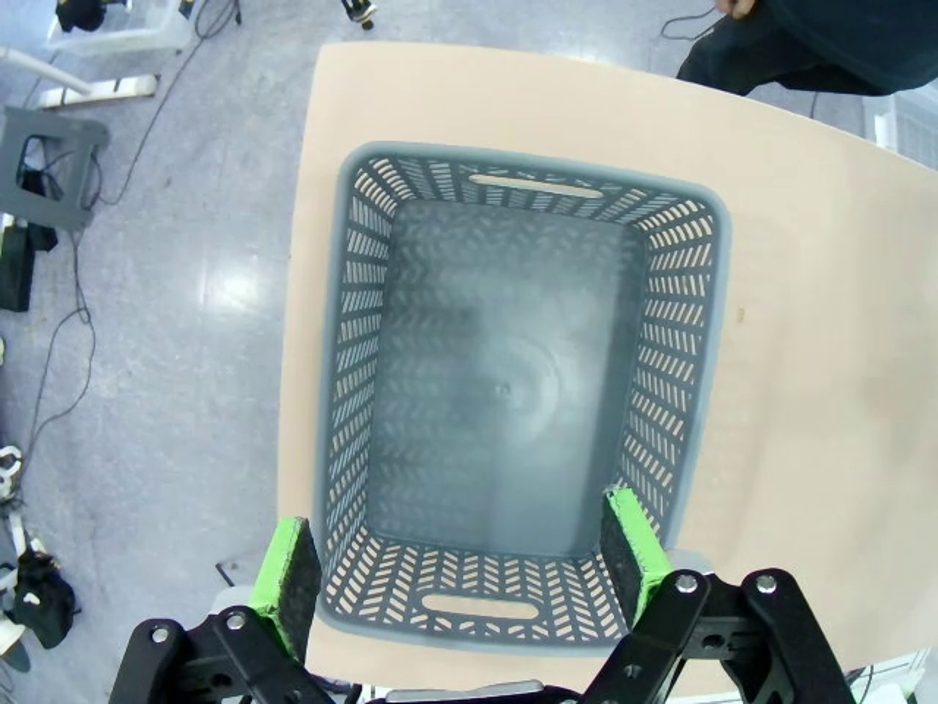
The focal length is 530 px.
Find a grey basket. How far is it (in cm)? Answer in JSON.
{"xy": [525, 304], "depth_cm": 40.1}
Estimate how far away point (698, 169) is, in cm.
38.6
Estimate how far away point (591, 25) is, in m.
1.159
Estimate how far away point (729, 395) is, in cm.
41.2
